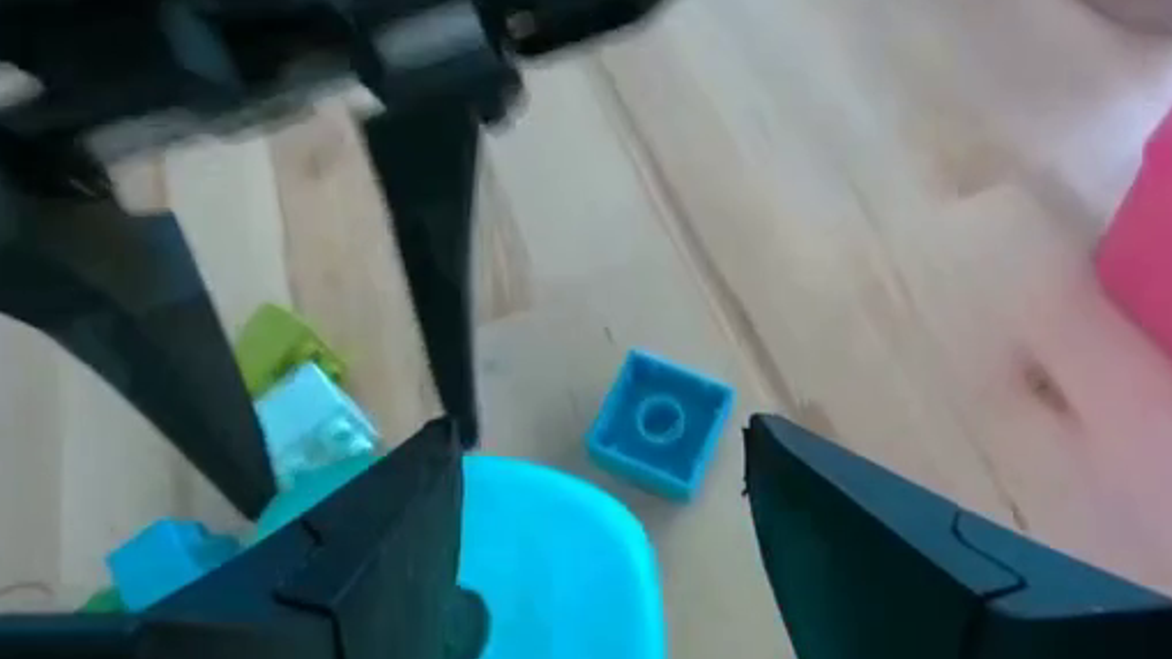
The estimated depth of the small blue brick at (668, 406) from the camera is 0.212 m.
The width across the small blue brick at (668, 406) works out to 0.033 m.
